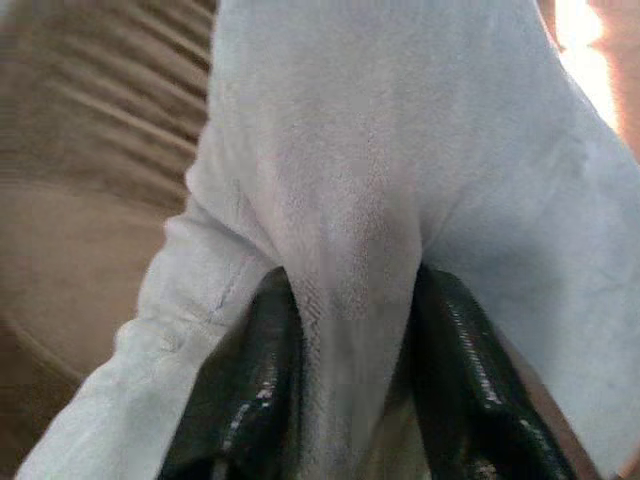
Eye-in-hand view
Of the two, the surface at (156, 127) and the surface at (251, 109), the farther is the surface at (156, 127).
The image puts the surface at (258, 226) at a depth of 0.097 m.
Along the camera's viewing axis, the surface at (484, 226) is 0.100 m out.
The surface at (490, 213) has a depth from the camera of 0.100 m.
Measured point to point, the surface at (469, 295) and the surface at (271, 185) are 0.044 m apart.
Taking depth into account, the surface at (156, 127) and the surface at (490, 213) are 0.425 m apart.
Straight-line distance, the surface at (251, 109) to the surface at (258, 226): 0.027 m.
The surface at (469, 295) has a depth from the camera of 0.074 m.
